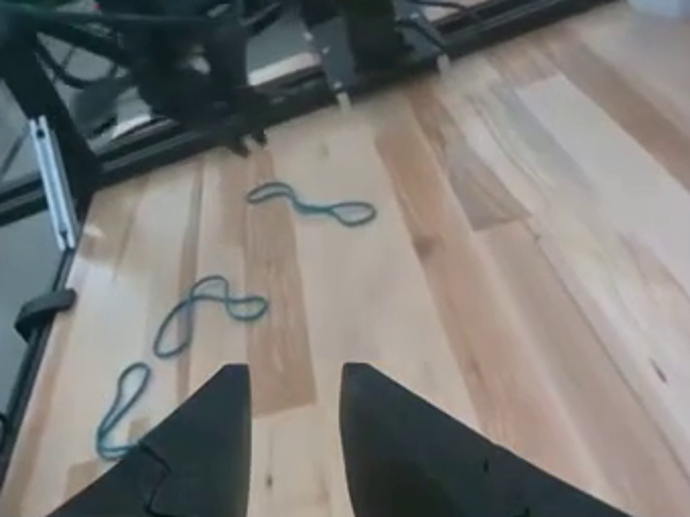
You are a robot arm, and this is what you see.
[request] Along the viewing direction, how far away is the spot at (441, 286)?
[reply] 46.3 centimeters.
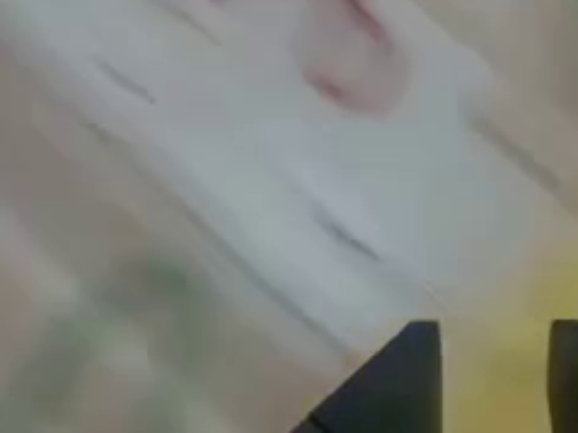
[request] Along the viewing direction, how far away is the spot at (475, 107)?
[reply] 23.9 centimeters.
